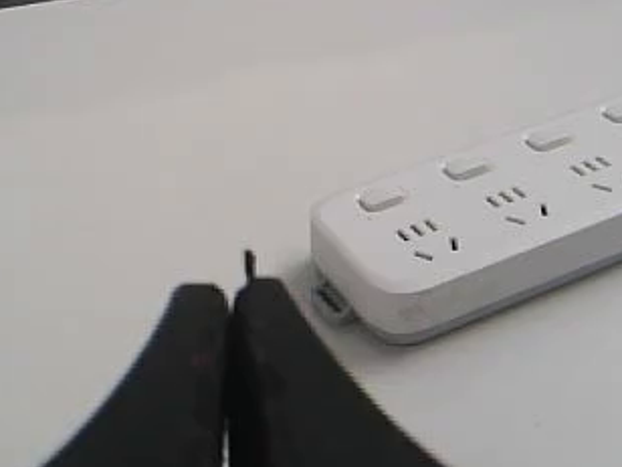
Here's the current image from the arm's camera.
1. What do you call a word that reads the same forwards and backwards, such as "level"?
It is called a palindrome.
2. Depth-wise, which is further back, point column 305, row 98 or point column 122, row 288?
Point column 305, row 98
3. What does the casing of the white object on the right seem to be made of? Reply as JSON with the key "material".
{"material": "plastic"}
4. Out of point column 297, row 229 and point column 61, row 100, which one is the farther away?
Point column 61, row 100
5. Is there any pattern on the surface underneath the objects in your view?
No, the surface looks plain and pale, with no visible pattern.
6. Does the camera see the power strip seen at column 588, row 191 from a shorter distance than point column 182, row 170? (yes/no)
Yes
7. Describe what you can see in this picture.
A white power strip with a row of switches and sockets lies on a plain pale surface, with dark gripper fingers reaching in from the bottom of the view.
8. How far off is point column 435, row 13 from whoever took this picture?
605 millimeters
